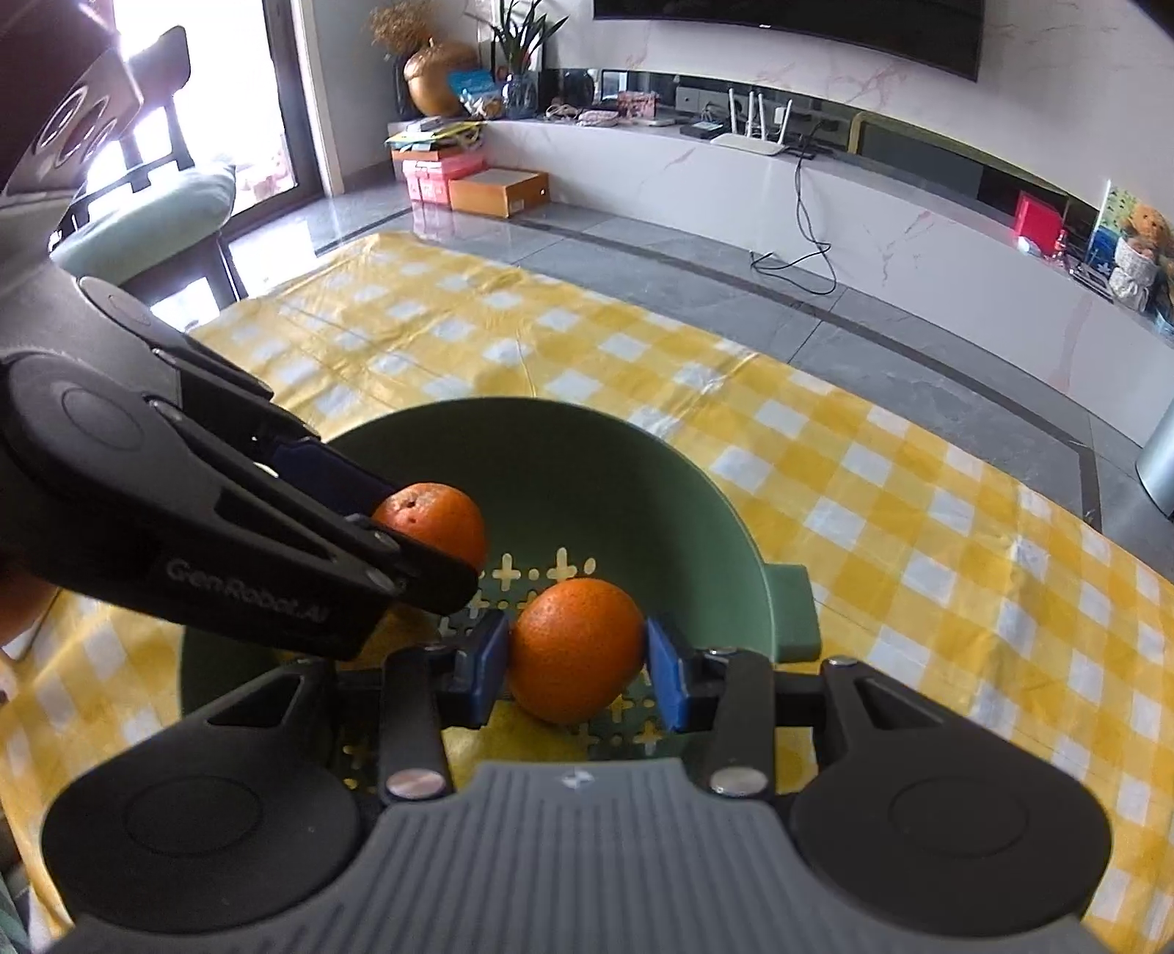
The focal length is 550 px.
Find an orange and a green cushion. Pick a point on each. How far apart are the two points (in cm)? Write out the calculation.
Orange: pixel (577, 643), depth ≈ 13.2 cm
Green cushion: pixel (165, 220), depth ≈ 57.0 cm
Difference across the image ≈ 76.1 cm
Depth difference = 57.0 − 13.2 = 43.8 cm
Straight-line distance = √(difference across the image² + depth difference²) = √(76.1² + 43.8²) = 87.8 cm
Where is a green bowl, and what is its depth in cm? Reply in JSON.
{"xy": [572, 488], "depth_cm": 23.6}
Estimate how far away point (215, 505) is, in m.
0.071
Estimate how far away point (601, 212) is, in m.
1.684
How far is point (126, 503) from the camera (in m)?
0.053
